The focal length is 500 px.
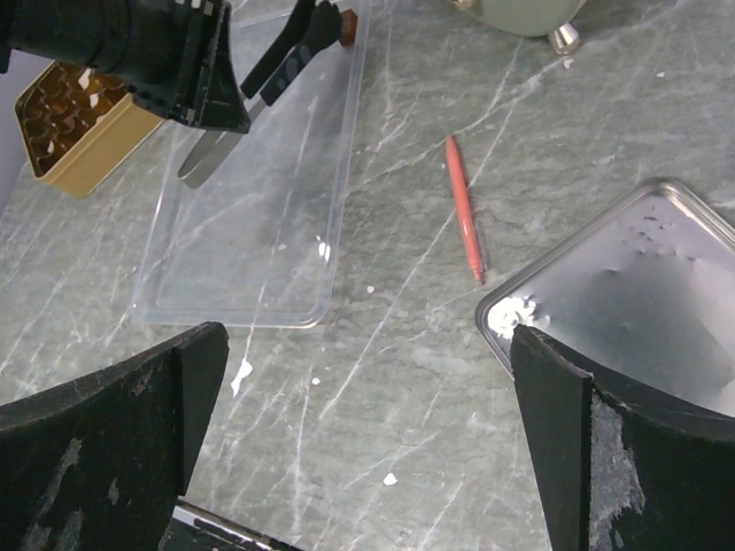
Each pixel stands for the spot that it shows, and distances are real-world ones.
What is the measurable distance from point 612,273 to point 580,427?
306 mm

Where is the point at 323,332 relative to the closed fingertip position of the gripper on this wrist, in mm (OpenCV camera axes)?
(-40, 34, 308)

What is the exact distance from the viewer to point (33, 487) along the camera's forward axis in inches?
2.79

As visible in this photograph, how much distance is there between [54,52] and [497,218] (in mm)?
337

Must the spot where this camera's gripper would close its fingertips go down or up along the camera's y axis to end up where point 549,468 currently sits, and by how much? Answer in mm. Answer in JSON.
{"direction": "down", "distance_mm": 27}

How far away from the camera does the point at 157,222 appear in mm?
594

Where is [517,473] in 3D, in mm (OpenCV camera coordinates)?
(108, 143, 354)

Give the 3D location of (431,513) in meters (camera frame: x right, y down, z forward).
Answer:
(0.048, 0.179, 0.372)

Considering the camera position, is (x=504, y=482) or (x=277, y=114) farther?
(x=277, y=114)

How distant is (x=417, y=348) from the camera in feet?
1.36

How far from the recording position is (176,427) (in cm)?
11.6

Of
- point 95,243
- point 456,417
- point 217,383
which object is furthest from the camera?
point 95,243

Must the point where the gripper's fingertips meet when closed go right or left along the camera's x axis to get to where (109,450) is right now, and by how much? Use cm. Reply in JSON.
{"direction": "left", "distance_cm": 4.6}

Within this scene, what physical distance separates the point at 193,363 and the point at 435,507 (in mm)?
304

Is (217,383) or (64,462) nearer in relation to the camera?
(64,462)

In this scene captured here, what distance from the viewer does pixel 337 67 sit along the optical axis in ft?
1.79

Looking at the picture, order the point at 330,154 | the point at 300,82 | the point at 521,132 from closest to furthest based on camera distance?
1. the point at 521,132
2. the point at 330,154
3. the point at 300,82

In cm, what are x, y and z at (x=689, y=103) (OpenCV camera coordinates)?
(25.3, -13.5, 37.7)

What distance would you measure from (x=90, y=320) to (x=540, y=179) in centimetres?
52.3

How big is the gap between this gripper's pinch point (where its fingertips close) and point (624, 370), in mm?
270

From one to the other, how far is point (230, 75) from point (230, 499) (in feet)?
1.21

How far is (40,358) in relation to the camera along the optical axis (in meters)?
0.61

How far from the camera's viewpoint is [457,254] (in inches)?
16.64

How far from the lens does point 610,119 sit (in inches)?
15.75

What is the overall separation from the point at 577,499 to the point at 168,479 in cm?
8.7

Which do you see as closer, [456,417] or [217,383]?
[217,383]

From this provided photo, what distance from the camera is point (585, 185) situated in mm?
393
